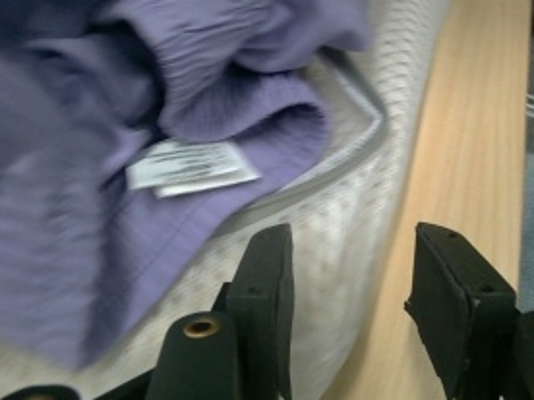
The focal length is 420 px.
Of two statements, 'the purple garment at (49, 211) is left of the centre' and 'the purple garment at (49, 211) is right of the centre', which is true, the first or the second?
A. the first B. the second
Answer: A
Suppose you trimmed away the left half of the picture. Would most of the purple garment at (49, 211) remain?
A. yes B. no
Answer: B
